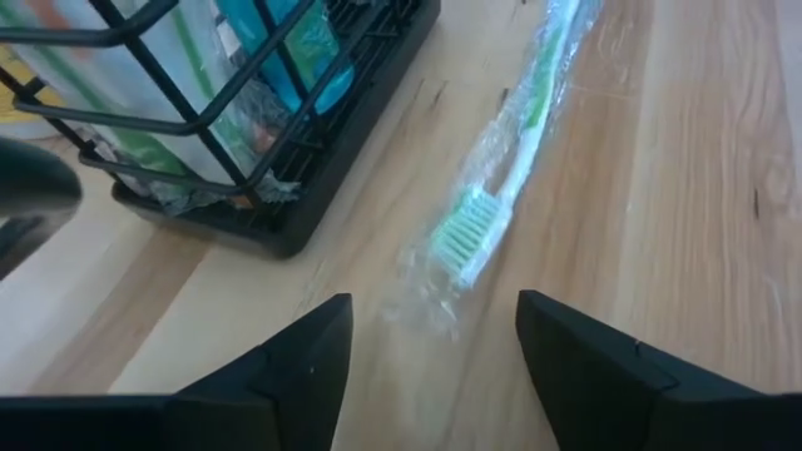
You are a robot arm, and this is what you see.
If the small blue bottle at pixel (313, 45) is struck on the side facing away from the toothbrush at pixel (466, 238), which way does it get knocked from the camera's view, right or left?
right
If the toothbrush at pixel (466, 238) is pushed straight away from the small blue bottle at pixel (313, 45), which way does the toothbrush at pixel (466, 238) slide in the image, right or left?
right
